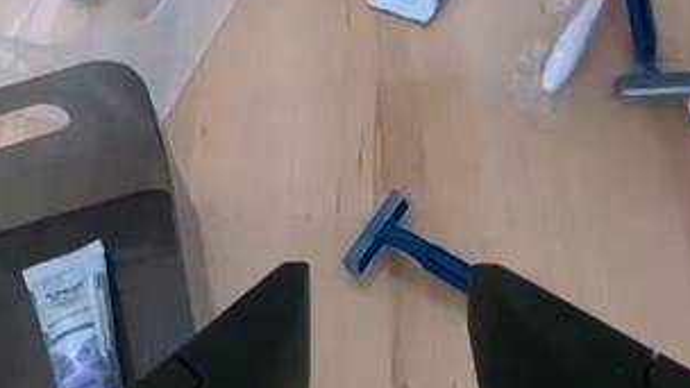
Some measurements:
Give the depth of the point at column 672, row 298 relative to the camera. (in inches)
11.5 in
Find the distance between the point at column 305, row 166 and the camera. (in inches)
13.6 in
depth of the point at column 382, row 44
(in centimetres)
37.7 cm
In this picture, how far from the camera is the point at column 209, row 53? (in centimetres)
38.8 cm
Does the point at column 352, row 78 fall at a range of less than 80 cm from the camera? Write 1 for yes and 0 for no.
1
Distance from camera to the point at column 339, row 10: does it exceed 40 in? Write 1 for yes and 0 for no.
0
